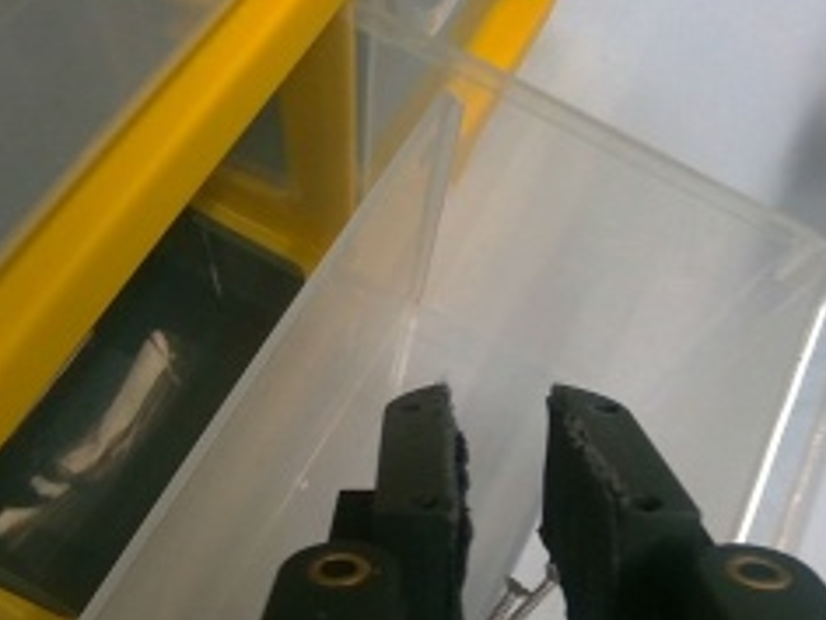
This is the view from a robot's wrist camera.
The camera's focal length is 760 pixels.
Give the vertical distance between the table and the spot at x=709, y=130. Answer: 0.0 centimeters
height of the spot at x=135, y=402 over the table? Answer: 2.6 centimeters
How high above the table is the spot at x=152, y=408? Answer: 2.6 centimeters
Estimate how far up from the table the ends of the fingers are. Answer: 9.7 centimeters
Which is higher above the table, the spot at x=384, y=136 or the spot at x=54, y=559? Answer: The spot at x=384, y=136
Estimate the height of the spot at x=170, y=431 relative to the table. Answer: 2.6 centimeters
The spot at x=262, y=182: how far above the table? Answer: 4.2 centimeters
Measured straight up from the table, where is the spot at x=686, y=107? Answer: 0.0 centimeters
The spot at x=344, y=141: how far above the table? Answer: 7.1 centimeters
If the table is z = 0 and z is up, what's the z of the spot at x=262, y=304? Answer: 2.8 centimeters
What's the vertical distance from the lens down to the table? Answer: 20.4 centimeters
